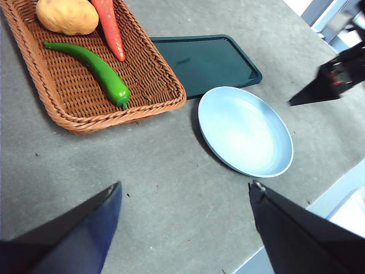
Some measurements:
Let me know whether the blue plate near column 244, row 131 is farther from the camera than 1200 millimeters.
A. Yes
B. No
B
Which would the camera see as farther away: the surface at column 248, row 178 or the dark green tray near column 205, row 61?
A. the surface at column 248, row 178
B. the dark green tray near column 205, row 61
B
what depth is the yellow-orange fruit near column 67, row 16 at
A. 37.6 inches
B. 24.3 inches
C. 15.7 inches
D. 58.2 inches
C
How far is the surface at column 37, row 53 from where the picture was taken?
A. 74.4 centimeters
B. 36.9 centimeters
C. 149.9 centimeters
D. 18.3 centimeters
B
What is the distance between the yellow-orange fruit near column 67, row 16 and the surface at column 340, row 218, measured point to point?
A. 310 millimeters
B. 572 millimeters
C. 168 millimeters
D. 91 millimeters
B
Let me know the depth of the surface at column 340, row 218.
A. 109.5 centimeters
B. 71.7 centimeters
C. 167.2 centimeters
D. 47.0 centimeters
D
